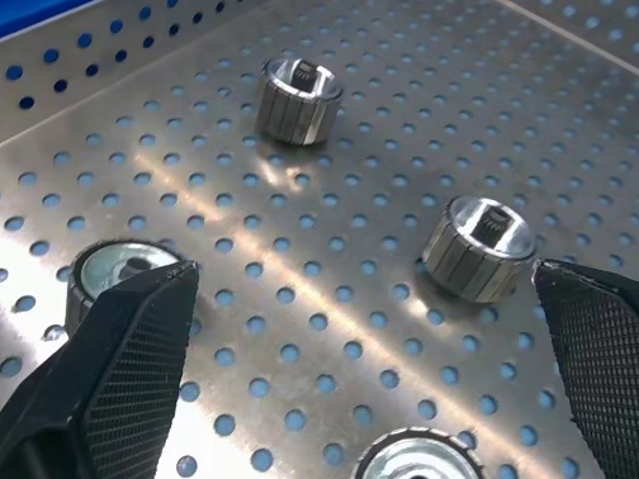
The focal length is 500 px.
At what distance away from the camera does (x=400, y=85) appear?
0.937ft

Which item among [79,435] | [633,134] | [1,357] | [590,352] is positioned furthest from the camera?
[633,134]

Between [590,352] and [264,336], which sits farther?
[264,336]

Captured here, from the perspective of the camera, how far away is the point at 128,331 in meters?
0.070

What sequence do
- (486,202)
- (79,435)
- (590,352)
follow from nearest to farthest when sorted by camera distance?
(79,435) < (590,352) < (486,202)

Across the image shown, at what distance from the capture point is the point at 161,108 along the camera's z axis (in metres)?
0.239

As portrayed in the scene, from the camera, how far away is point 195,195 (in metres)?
0.214

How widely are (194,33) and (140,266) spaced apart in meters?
0.148

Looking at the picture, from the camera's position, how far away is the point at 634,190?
0.884 feet

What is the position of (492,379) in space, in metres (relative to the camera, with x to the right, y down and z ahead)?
(0.065, 0.053, 0.192)

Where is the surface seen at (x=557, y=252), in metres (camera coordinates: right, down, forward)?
(0.111, 0.006, 0.234)

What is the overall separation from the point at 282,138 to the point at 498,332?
129 millimetres

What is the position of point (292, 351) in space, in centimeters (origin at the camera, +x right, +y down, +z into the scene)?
(-1.0, 4.1, 18.4)

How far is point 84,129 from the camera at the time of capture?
0.223 metres

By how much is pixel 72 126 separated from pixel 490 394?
210mm

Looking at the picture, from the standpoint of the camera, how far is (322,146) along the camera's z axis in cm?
24.6

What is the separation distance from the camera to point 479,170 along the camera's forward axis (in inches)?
10.16

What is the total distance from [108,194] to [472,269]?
0.492ft

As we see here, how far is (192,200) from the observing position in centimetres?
21.2

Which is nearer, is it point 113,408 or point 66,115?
point 113,408

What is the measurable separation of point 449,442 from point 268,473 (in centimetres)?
5.7

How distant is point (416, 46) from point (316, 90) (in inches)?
4.48
